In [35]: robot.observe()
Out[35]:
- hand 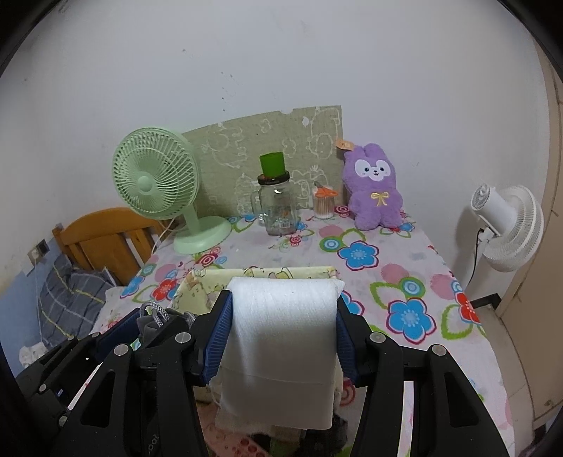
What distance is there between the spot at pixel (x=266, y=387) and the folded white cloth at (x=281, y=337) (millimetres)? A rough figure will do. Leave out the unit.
31
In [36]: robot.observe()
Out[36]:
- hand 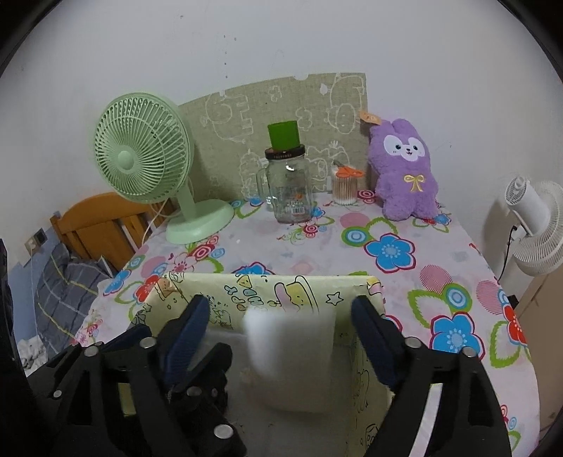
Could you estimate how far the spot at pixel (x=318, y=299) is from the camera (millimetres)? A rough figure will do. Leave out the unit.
161
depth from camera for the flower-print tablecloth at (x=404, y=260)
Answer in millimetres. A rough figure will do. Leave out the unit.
277
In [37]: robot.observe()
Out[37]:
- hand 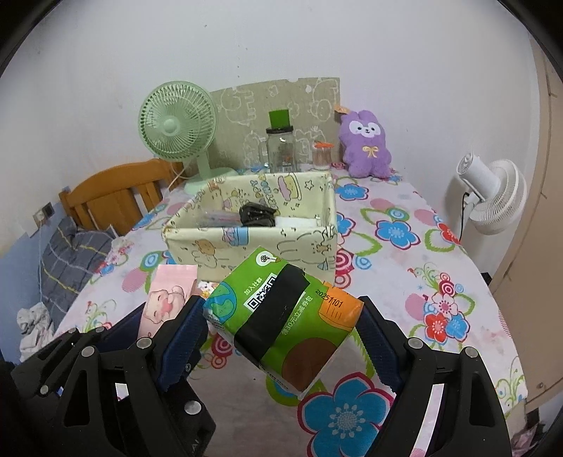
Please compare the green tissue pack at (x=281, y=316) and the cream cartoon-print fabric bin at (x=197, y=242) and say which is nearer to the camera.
green tissue pack
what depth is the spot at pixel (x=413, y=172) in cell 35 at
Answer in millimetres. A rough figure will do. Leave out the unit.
518
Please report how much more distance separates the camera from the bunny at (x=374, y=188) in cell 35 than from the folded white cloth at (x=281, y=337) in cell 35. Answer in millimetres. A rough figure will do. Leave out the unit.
339
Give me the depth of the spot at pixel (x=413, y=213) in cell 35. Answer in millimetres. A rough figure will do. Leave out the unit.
586
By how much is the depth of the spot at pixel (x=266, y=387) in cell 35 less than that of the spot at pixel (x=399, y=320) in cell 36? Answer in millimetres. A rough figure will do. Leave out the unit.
111
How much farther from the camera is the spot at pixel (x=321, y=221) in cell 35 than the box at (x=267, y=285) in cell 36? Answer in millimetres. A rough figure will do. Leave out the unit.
361
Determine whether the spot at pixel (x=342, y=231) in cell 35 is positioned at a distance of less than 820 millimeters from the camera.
yes
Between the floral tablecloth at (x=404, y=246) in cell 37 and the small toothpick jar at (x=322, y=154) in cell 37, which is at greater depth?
small toothpick jar
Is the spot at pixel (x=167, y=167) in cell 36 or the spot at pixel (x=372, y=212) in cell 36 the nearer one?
spot at pixel (x=167, y=167) in cell 36
